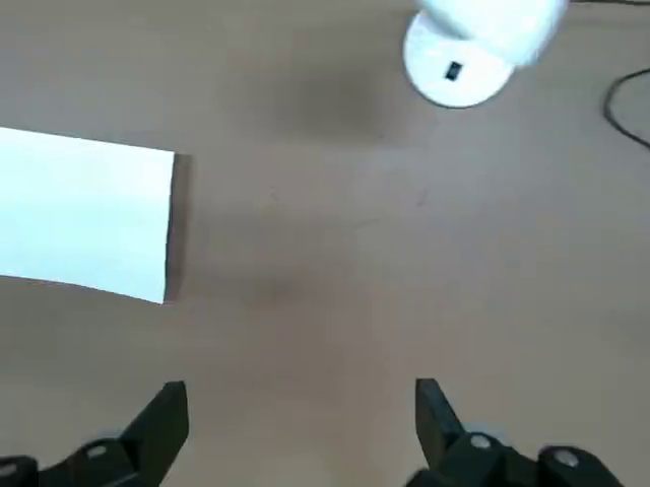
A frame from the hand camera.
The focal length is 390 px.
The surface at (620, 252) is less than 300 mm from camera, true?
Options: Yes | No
No
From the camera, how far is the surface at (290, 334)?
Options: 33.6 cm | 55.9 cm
55.9 cm
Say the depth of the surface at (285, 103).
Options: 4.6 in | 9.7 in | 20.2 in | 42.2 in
20.2 in
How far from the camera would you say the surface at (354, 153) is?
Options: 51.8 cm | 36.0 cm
51.8 cm
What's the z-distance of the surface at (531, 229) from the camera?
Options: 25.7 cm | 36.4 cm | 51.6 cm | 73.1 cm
51.6 cm
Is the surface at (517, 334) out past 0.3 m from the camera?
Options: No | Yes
Yes
